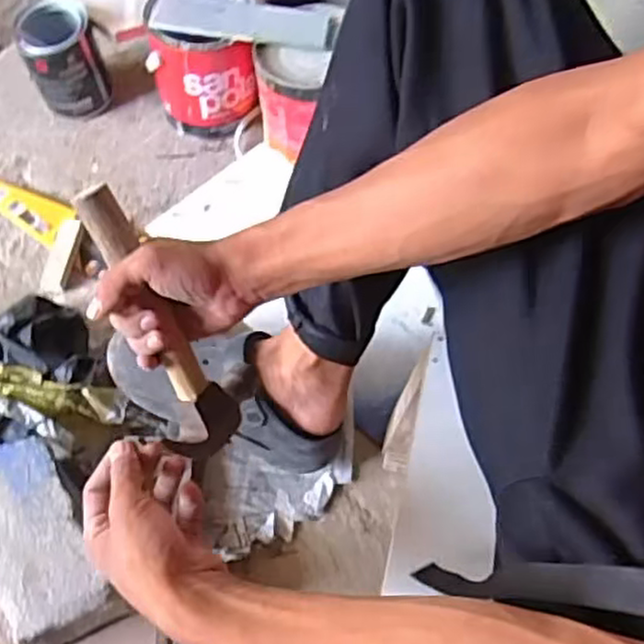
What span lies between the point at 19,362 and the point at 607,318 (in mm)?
624

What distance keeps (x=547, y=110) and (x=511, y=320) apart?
0.551 feet

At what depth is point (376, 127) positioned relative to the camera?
0.612 meters

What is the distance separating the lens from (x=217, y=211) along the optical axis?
996 millimetres

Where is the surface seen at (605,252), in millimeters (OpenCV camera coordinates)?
(176, -42, 464)

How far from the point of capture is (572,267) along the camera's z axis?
47.5 centimetres

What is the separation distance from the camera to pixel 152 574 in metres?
0.408

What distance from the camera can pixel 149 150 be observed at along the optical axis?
1071mm

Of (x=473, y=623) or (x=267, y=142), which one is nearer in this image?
(x=473, y=623)

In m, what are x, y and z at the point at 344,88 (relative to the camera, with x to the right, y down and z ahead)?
(0.018, -0.198, 0.630)

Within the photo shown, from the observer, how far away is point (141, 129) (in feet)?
3.617

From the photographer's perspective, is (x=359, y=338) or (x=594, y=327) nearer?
(x=594, y=327)

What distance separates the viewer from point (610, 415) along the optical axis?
449mm

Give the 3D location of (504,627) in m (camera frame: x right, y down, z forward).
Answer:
(0.090, 0.151, 0.349)

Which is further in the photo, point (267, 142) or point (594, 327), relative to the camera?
point (267, 142)

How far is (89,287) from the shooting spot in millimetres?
930

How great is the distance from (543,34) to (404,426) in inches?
15.43

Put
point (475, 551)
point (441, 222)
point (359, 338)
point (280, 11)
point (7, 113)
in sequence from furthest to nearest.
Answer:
point (7, 113) > point (280, 11) > point (359, 338) > point (475, 551) > point (441, 222)

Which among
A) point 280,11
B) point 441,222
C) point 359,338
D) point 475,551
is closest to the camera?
point 441,222

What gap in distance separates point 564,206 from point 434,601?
0.235 m

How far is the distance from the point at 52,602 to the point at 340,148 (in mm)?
501

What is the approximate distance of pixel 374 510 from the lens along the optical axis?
31.54 inches

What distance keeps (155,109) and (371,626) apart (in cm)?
94.2
